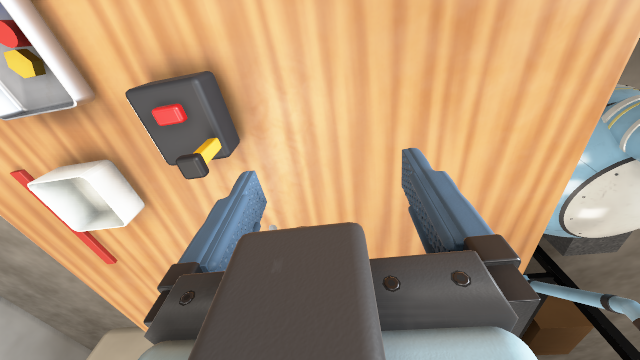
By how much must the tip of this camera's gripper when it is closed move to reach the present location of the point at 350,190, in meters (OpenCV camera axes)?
(0.049, 0.021, 0.265)

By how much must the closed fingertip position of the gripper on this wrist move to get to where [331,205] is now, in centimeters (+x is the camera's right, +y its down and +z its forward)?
(1.6, 5.0, 28.7)

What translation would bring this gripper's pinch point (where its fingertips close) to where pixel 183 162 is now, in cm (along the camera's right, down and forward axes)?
(-15.5, -1.7, 9.7)

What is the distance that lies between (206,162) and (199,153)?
1.9 cm

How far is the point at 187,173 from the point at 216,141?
0.063 m

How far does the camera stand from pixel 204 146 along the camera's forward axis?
29.1 cm

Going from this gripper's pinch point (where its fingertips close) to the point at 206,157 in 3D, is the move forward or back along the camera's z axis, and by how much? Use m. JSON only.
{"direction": "forward", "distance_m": 0.123}

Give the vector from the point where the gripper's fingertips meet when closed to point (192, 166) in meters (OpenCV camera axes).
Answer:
(-0.146, -0.013, 0.100)

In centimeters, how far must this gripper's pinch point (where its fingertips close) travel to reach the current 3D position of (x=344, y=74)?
21.3

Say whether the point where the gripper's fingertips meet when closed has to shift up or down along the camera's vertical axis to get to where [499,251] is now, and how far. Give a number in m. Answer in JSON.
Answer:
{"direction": "down", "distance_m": 0.024}

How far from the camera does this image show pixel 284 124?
0.358 meters

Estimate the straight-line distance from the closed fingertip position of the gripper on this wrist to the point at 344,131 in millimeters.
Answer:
218

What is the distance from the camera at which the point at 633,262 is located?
6.173ft

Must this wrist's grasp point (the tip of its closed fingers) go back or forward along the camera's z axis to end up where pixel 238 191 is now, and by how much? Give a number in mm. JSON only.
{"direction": "back", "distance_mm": 21}

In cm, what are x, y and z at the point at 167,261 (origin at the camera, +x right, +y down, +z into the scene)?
(-36.3, 19.4, 55.8)

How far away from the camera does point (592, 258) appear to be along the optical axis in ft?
6.139

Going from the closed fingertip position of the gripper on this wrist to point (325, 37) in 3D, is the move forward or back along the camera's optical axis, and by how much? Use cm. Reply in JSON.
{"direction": "forward", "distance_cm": 13.5}

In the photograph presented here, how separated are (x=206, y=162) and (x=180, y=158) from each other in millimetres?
29

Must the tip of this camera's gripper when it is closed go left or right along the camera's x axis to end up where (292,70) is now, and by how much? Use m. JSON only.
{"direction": "left", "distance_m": 0.043}

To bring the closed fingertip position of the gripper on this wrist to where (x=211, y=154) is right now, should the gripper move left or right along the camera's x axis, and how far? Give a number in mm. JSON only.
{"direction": "left", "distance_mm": 141}
